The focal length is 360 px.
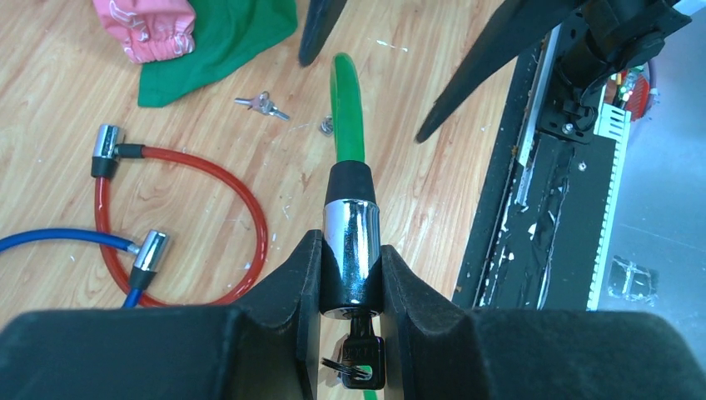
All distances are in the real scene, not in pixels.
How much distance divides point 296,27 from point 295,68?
0.061 meters

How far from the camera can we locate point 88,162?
0.415 metres

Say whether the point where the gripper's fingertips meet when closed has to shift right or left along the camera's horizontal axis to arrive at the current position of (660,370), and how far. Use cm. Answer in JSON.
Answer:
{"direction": "right", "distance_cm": 2.8}

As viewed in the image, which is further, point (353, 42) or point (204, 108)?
point (353, 42)

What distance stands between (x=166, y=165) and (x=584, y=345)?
1.520 ft

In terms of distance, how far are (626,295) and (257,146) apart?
46.4 centimetres

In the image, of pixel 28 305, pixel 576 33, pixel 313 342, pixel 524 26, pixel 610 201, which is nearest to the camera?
pixel 313 342

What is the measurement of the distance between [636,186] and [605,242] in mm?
88

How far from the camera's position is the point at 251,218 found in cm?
41.1

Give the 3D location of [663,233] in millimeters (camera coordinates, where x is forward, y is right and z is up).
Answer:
(430, 369, -36)

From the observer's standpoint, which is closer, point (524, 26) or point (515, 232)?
point (524, 26)

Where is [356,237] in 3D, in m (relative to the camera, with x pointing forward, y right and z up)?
(0.123, -0.001, -0.012)

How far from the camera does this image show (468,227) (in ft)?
1.386

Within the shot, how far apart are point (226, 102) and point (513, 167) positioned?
0.366 meters

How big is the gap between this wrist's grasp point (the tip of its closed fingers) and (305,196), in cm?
28.0

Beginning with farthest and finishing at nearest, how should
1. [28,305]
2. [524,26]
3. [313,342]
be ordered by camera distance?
[28,305] > [524,26] > [313,342]

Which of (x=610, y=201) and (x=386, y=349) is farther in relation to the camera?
(x=610, y=201)

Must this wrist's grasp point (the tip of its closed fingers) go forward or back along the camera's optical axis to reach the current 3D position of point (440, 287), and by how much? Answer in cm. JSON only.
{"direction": "forward", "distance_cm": 25.5}

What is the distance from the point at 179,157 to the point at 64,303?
194mm

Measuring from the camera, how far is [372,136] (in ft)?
1.456

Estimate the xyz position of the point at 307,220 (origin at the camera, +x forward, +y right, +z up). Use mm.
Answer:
(414, -59, -19)

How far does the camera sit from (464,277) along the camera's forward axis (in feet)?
1.345

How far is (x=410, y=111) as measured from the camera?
455 millimetres

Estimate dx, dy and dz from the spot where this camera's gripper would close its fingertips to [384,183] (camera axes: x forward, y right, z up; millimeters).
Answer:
(281, 30, 42)

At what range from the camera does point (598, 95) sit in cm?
46.4

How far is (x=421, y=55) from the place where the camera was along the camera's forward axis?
0.476 meters

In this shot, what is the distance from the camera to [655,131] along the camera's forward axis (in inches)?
18.30
